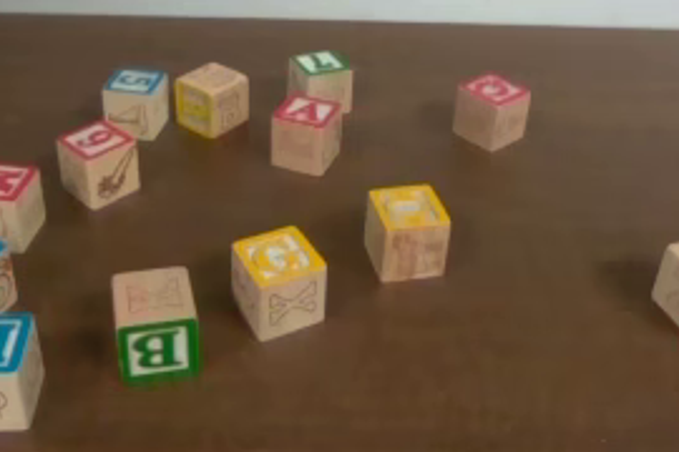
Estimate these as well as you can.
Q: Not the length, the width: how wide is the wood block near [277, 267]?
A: 0.041 meters
